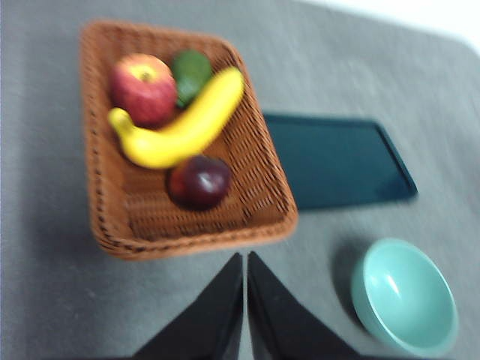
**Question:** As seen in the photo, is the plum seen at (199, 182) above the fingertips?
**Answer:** yes

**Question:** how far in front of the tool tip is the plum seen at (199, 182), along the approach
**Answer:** 20.1 cm

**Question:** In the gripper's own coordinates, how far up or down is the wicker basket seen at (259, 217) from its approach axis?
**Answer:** 10.0 cm down

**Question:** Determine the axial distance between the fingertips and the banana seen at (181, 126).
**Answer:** 26.7 cm

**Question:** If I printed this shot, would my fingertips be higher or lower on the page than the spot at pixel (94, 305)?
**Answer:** higher

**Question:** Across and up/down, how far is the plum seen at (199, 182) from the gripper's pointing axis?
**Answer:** 4.6 cm left and 4.6 cm down

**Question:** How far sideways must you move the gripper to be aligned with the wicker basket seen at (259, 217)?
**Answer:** 1.4 cm right

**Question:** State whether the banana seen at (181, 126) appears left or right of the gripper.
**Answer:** left

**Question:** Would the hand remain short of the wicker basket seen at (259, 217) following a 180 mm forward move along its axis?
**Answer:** yes

